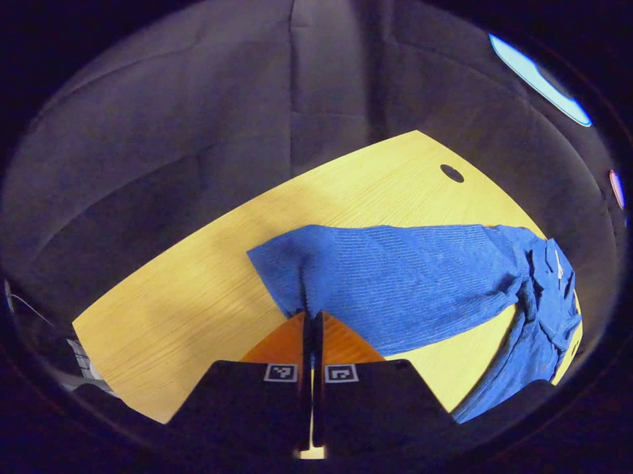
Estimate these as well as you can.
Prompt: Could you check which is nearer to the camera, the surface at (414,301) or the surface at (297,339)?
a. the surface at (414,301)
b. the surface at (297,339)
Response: b

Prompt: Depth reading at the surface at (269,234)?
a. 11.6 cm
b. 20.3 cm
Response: b

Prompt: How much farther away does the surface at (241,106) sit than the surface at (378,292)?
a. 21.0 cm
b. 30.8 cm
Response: a

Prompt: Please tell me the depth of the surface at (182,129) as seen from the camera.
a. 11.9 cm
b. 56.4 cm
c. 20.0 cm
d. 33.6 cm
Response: d

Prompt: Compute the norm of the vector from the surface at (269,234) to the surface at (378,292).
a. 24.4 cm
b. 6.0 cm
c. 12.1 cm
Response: c

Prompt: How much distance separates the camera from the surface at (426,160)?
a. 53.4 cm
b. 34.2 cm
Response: b

